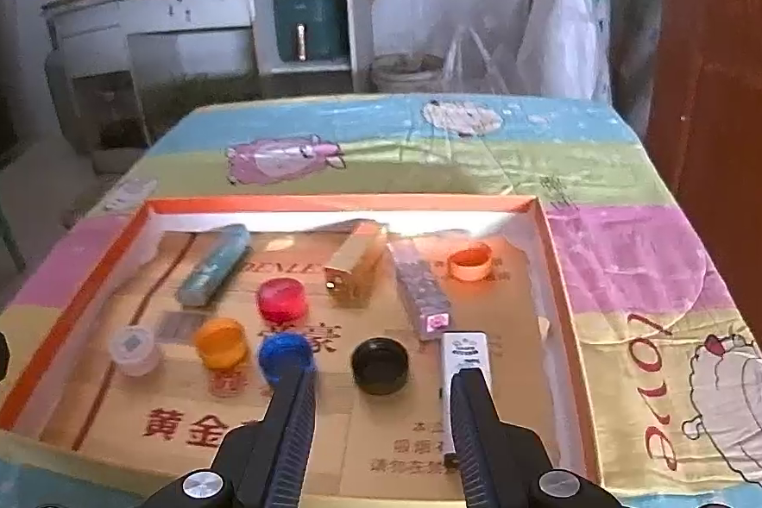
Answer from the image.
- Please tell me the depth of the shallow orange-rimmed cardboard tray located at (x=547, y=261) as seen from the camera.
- 31.8 cm
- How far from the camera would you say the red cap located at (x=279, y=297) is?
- 31.0 cm
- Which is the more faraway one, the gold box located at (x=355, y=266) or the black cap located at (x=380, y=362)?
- The gold box
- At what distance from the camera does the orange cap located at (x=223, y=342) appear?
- 28.3 cm
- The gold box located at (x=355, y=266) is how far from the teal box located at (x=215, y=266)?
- 9.6 cm
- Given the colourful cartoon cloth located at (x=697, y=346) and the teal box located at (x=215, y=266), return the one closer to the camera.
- The colourful cartoon cloth
